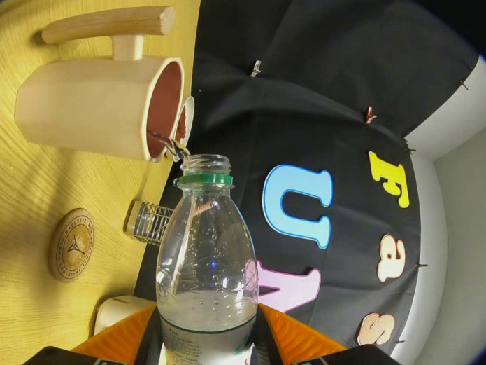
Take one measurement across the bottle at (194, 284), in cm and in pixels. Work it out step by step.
Physical span ≈ 5.7 cm
Edge pixels: (156, 284), (258, 284)
Span in the image = 258 - 156 = 102 px
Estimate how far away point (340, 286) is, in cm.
72.2
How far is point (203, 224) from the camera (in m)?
0.119
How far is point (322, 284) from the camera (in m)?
0.714
